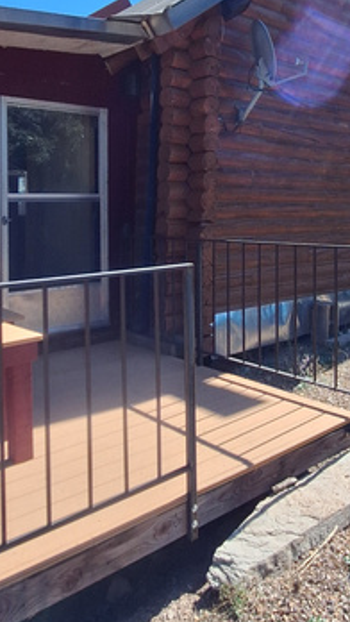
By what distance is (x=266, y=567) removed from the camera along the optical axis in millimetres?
2436

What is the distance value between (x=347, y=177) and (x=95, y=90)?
122 inches

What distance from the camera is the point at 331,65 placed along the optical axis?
5.72 m

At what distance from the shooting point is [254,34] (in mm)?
4530

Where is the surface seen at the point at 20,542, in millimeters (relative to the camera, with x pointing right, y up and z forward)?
(-509, -745, 2098)

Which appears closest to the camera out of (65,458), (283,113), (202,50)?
(65,458)

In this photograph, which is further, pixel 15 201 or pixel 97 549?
pixel 15 201

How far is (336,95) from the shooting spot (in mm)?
5848

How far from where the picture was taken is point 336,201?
237 inches

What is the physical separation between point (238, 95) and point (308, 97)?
3.78ft

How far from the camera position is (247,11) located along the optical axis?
189 inches

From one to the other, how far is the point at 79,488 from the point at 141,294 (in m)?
2.61

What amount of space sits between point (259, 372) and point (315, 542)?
7.59 ft

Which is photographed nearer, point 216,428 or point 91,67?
point 216,428

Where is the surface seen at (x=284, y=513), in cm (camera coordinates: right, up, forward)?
(51, -88, 269)

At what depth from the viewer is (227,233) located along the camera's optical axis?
496 cm

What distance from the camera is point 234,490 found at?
2.77 metres

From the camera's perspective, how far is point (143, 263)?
492 cm

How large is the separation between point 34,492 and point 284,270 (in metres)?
3.64

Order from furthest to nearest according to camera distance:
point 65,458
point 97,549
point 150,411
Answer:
point 150,411, point 65,458, point 97,549

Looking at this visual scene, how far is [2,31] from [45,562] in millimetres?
3121

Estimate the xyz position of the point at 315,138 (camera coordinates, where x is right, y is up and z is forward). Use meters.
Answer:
(1.52, 1.89, 5.65)

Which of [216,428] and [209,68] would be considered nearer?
[216,428]
